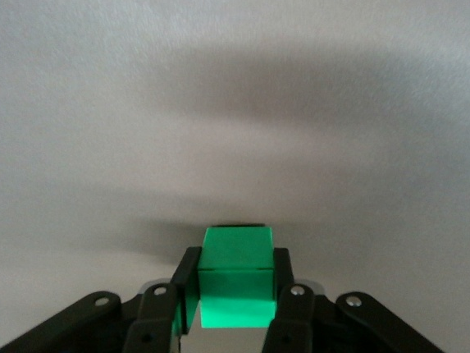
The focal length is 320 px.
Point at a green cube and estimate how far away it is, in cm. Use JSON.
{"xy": [232, 280], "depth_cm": 13.8}
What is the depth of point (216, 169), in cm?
16.5
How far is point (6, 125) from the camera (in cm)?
15.7
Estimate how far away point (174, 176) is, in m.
0.17
